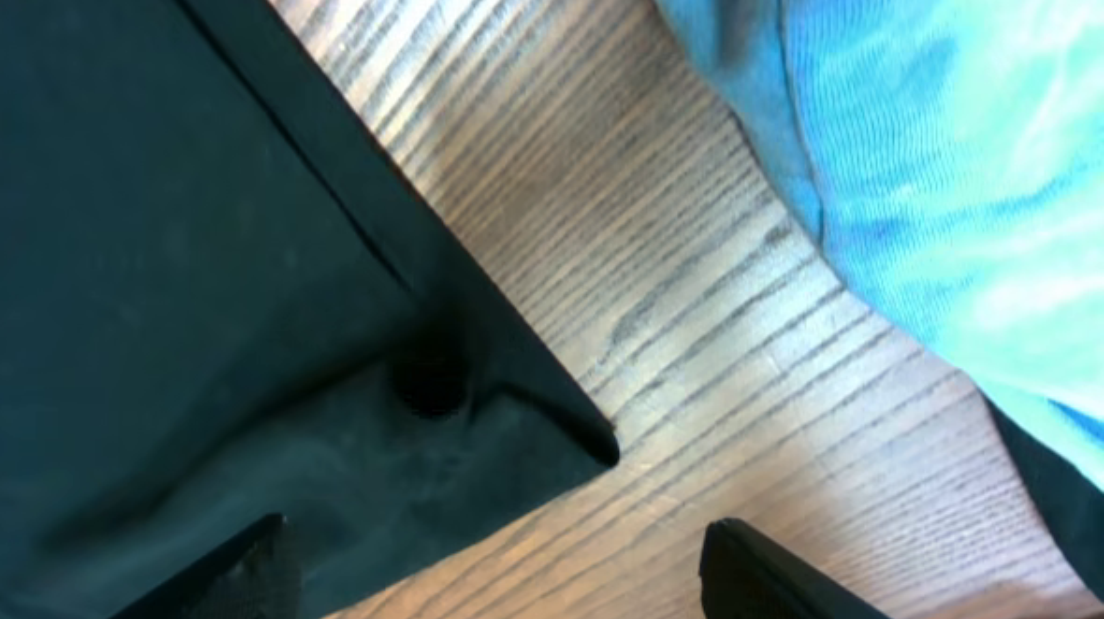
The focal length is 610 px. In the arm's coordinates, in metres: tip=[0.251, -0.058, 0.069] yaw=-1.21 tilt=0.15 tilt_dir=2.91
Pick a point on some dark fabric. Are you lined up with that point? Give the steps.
Dark fabric: at (1069, 498)
Going straight down, the gripper lands at: (526, 304)
Error right in the picture ≈ 0.153 m
Error up in the picture ≈ -0.049 m
Picture right, in the arm's axes = (cos(yaw), sin(yaw)) = (cos(-1.21), sin(-1.21)) = (0.353, -0.936)
Picture up, in the arm's axes = (-sin(yaw), cos(yaw)) = (0.936, 0.353)
Move = error right · picture right + error up · picture up = 0.153 · (0.353, -0.936) + (-0.049) · (0.936, 0.353) = (0.008, -0.161) m
Target = tip + move = (0.251, -0.058) + (0.008, -0.161) = (0.259, -0.219) m
Distance to move = √(0.008² + (-0.161)²) = 0.161 m
Lined up (within 0.02 m)? 0.161 ≥ 0.02, so no
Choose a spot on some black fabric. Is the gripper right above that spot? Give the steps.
Black fabric: at (195, 285)
Going straight down, the gripper lands at: (526, 304)
Error right in the picture ≈ -0.090 m
Error up in the picture ≈ 0.002 m
Picture right, in the arm's axes = (cos(yaw), sin(yaw)) = (cos(-1.21), sin(-1.21)) = (0.353, -0.936)
Picture up, in the arm's axes = (-sin(yaw), cos(yaw)) = (0.936, 0.353)
Move = error right · picture right + error up · picture up = -0.090 · (0.353, -0.936) + 0.002 · (0.936, 0.353) = (-0.030, 0.085) m
Target = tip + move = (0.251, -0.058) + (-0.030, 0.085) = (0.221, 0.027) m
Distance to move = √((-0.030)² + 0.085²) = 0.090 m
Lined up (within 0.02 m)? 0.090 ≥ 0.02, so no
